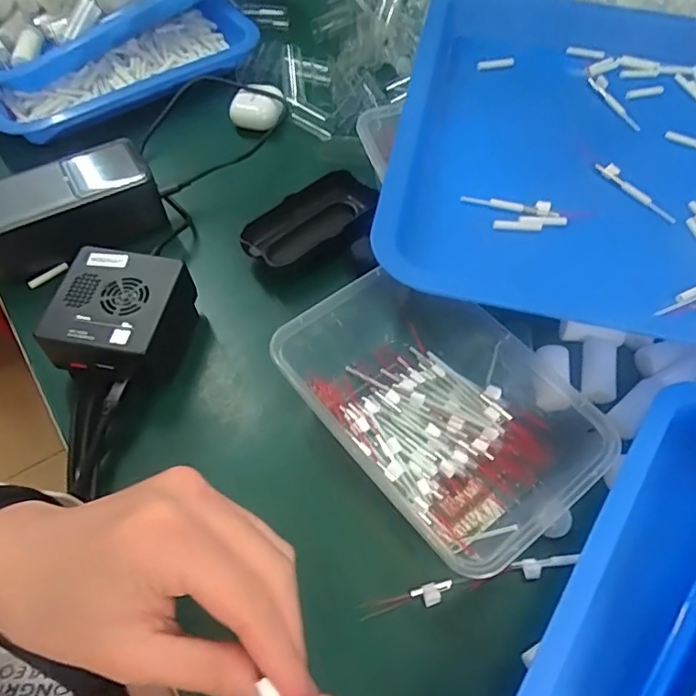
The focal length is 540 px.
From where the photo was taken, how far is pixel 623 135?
0.413 meters

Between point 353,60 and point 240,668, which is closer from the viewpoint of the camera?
point 240,668

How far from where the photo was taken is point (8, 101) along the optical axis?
502 mm

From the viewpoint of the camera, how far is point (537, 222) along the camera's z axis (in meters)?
0.354

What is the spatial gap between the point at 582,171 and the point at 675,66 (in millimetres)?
168

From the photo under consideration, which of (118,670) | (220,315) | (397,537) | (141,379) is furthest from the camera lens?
(220,315)

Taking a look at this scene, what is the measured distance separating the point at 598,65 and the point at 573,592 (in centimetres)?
41.6

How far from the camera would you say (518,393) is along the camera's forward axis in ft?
1.197

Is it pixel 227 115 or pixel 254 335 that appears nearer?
pixel 254 335

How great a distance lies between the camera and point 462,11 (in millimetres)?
457

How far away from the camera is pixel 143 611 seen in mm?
169

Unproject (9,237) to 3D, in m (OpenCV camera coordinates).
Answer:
(-0.234, -0.076, 0.376)

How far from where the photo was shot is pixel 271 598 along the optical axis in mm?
177

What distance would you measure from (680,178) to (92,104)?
47.5cm

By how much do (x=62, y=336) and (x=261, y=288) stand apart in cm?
14.1

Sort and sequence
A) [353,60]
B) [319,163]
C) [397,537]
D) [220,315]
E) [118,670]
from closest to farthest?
[118,670] → [397,537] → [220,315] → [319,163] → [353,60]

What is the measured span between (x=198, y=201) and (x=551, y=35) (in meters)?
0.329

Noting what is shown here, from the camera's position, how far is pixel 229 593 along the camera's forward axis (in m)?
0.169

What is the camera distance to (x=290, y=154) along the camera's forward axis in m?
0.489

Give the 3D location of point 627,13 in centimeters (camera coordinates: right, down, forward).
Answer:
(23.2, -27.7, 46.5)

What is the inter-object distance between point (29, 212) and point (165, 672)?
1.068 feet

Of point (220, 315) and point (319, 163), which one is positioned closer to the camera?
point (220, 315)

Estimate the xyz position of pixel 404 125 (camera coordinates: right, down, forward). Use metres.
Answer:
(0.036, -0.142, 0.355)
